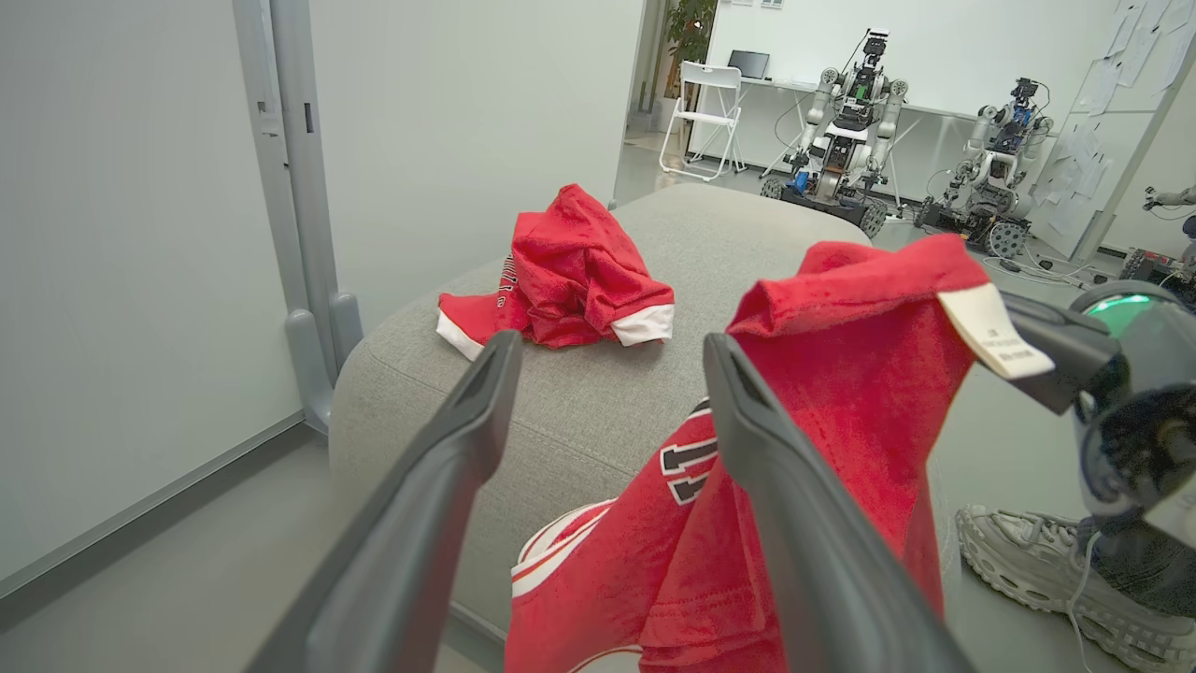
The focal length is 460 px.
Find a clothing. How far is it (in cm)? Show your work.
Location: (579, 295)
Edge pixels: (546, 210), (558, 347)
Size in pixels = √((558 − 546)² + (347 − 210)²) = 138 px
Physical size ≈ 11.6 cm
Distance = focal length × physical size ÷ size in pixels = 460 × 11.6 ÷ 138 = 38.7 cm
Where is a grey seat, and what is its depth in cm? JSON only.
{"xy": [608, 395], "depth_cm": 36.2}
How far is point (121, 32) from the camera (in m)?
0.37
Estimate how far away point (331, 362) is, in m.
0.68
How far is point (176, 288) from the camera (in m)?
0.47
